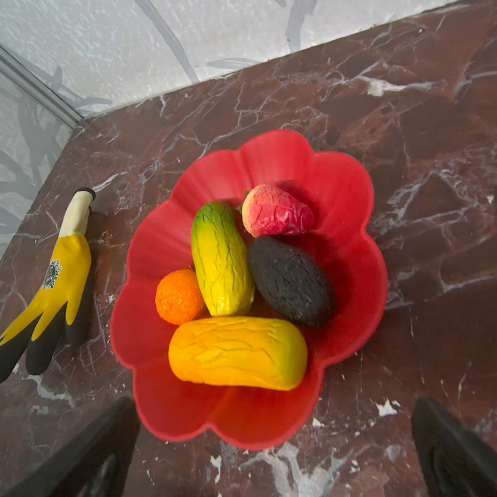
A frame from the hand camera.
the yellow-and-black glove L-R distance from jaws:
Left by 0.261 m.
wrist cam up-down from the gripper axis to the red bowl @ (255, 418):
Down by 0.091 m.
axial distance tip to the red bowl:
0.058 m.
